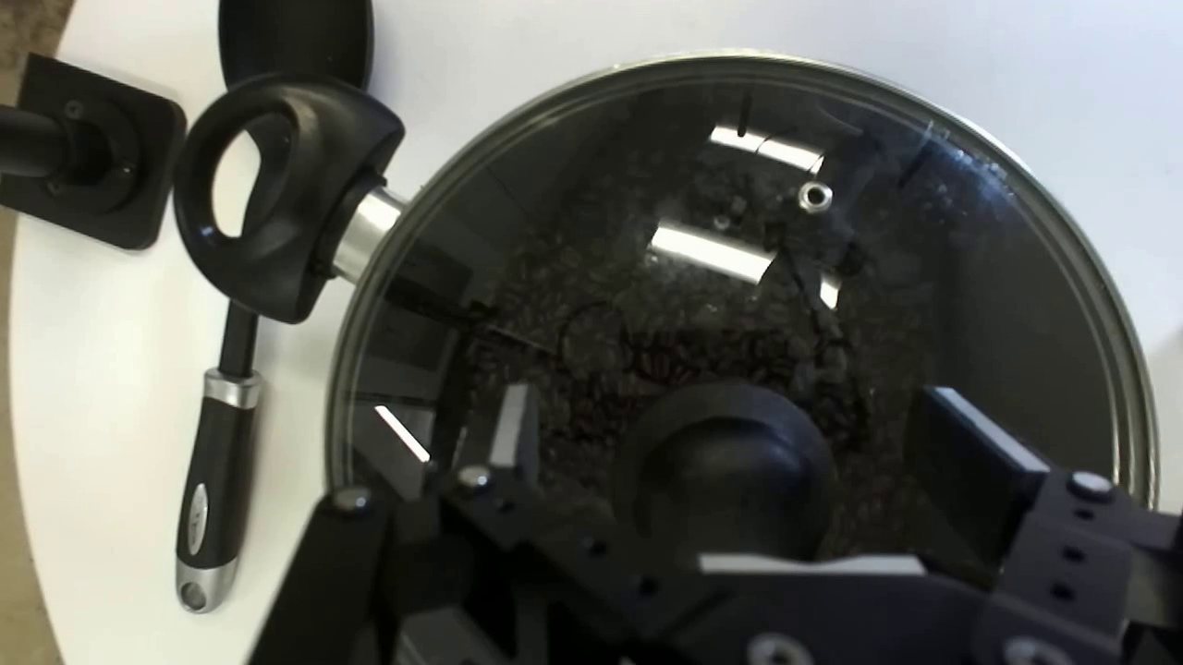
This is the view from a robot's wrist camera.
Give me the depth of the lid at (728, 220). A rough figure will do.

22 centimetres

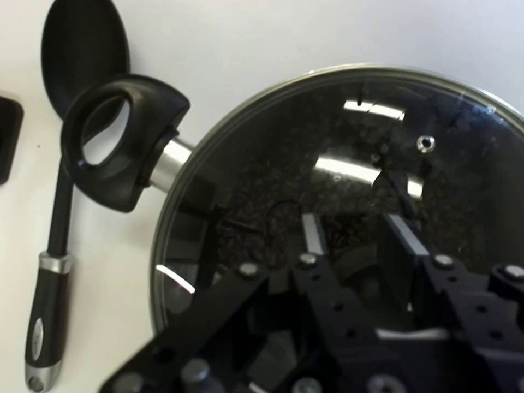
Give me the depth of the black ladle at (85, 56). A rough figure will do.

30 centimetres

